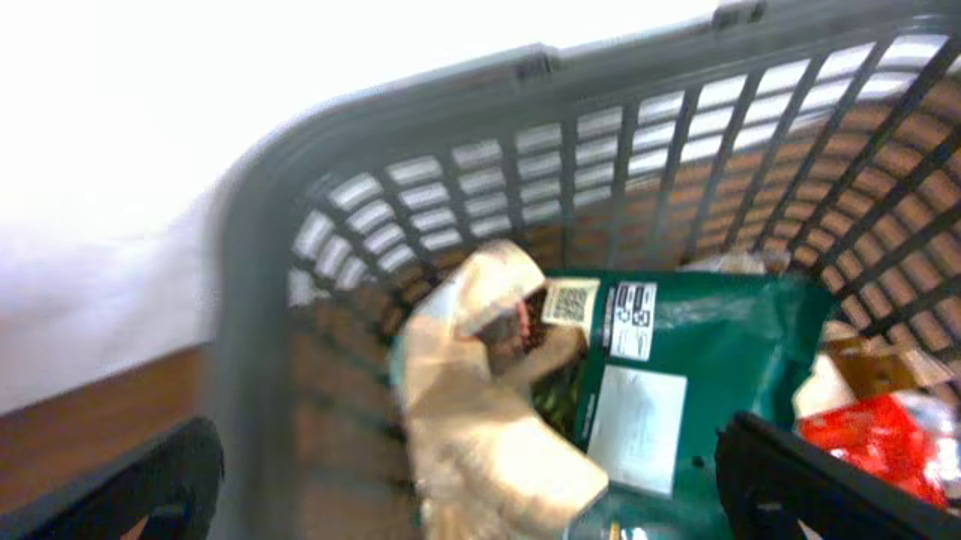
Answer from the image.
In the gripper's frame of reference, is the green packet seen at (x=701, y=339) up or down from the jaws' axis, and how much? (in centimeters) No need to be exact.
down 7
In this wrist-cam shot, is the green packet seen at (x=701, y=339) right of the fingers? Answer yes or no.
Yes.
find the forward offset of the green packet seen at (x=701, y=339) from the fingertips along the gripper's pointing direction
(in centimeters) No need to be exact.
14
